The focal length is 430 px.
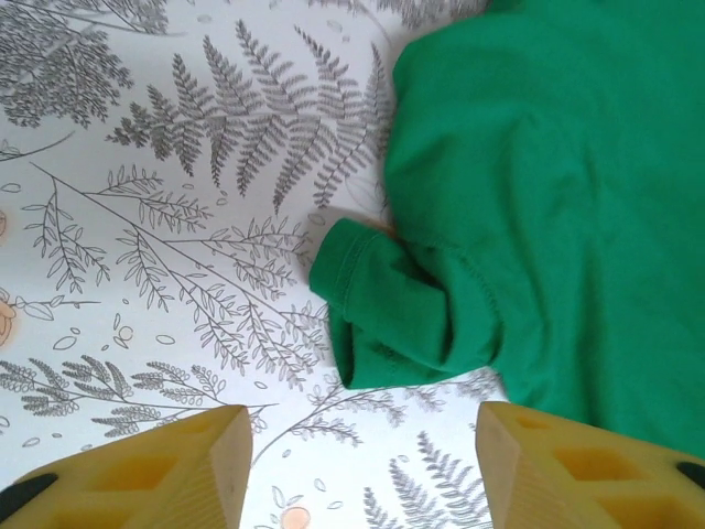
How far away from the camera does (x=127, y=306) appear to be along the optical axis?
0.19 m

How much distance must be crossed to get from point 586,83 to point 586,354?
158 millimetres

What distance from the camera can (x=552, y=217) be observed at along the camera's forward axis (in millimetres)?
235

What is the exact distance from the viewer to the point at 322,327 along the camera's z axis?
0.21 m

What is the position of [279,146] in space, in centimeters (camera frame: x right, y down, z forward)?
(-3.9, -6.0, 21.7)

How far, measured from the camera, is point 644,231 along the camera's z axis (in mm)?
258

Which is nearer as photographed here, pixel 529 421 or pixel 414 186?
pixel 529 421

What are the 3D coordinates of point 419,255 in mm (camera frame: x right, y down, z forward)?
(30, -5, 206)

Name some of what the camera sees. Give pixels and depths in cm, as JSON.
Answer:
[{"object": "sleeve", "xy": [386, 320], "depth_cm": 19.1}]

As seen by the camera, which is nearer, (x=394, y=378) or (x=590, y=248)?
(x=394, y=378)

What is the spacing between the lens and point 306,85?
225 millimetres

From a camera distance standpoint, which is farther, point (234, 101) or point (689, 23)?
point (689, 23)

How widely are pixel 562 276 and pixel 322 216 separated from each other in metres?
0.14

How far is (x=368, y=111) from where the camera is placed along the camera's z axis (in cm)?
23.3

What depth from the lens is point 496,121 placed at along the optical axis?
8.88 inches

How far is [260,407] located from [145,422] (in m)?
0.05

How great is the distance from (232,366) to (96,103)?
13.7cm

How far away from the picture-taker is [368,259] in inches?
7.66
